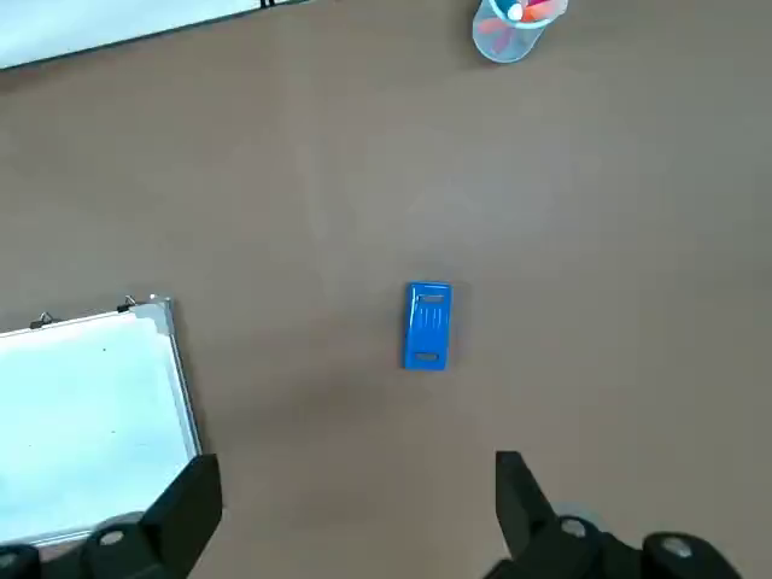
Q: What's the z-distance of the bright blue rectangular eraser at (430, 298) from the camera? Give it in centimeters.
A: 56.7
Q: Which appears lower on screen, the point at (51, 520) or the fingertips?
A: the point at (51, 520)
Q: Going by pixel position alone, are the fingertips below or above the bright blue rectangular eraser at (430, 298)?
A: below
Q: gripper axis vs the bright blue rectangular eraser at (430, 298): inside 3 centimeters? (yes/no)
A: no
